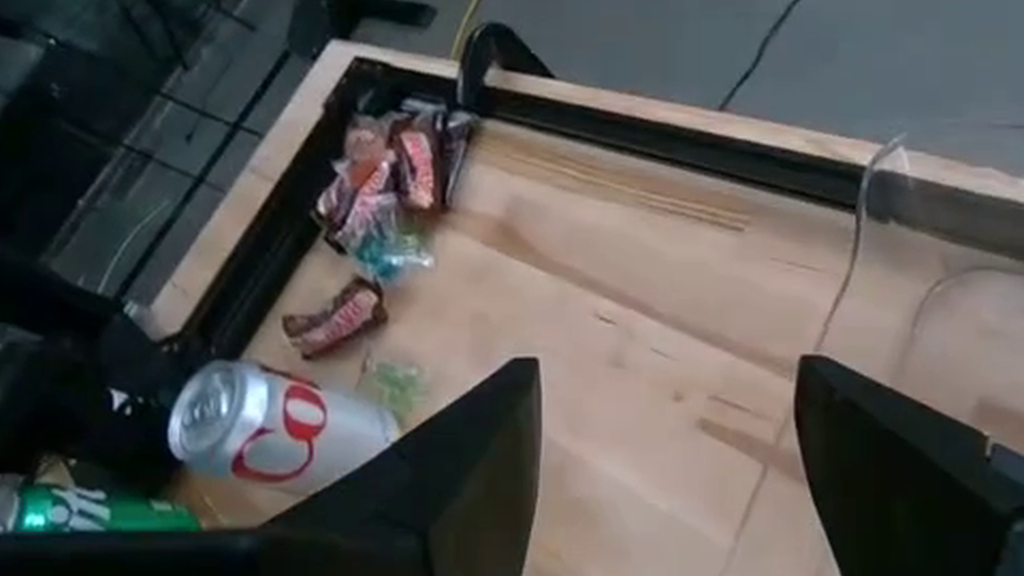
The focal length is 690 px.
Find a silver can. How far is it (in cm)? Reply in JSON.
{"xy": [265, 425], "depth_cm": 36.7}
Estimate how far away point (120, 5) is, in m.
3.03
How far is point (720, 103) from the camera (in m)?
1.58
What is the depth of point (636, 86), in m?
1.74
